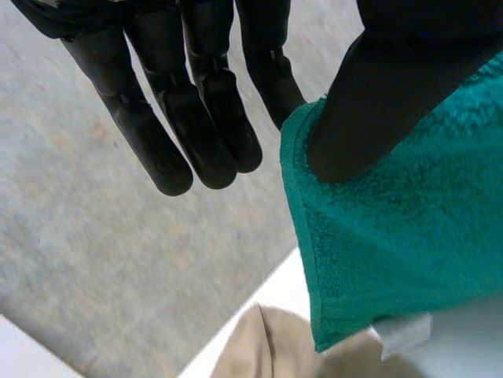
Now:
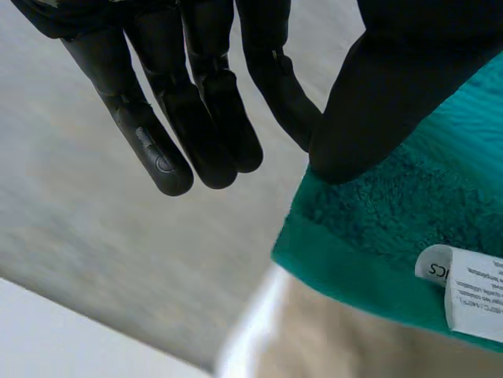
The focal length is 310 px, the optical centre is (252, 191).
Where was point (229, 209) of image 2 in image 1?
[196, 251]
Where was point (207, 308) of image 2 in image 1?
[154, 349]
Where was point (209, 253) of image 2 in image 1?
[167, 292]
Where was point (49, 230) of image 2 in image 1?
[11, 237]
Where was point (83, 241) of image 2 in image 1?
[43, 255]
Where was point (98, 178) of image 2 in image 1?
[73, 196]
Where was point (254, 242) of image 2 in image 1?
[215, 288]
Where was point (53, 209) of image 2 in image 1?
[21, 217]
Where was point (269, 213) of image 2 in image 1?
[236, 261]
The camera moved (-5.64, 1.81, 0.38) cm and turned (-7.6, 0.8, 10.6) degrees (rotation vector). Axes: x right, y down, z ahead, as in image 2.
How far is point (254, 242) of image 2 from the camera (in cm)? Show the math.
In image 1: (215, 288)
Lens distortion: small
Without the rotation = (215, 288) rotated by (7.6, -0.8, -10.6) degrees = (226, 250)
Parallax in x = 226 − 254 = -28 px
Pixels from centre = 226 − 252 = -26 px
Depth = (focal length × move right − pixels from centre × move ahead) ÷ parallax = (310 × (-5.64) − (-26) × 0.38) ÷ (-28) = (-1748.4 − (-9.88)) ÷ (-28) = -1738.52 ÷ (-28) = 62.1 cm
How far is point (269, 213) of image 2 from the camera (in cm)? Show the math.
In image 1: (236, 261)
Lens distortion: small
Without the rotation = (236, 261) rotated by (7.6, -0.8, -10.6) degrees = (241, 221)
Parallax in x = 241 − 269 = -28 px
Pixels from centre = 241 − 252 = -11 px
Depth = (focal length × move right − pixels from centre × move ahead) ÷ parallax = (310 × (-5.64) − (-11) × 0.38) ÷ (-28) = (-1748.4 − (-4.18)) ÷ (-28) = -1744.22 ÷ (-28) = 62.3 cm
